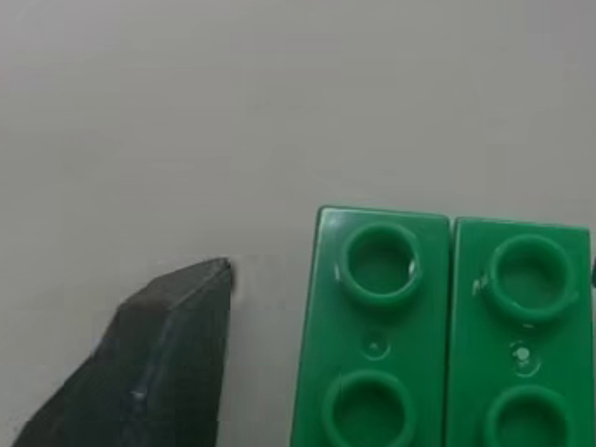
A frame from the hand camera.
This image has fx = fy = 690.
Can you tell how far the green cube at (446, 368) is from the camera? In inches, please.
3.3
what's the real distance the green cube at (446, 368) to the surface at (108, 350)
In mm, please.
40
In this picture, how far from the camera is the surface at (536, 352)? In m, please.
0.081
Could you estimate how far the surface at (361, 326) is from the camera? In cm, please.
8.6
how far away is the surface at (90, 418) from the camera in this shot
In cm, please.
6.4
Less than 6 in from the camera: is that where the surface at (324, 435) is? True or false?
true
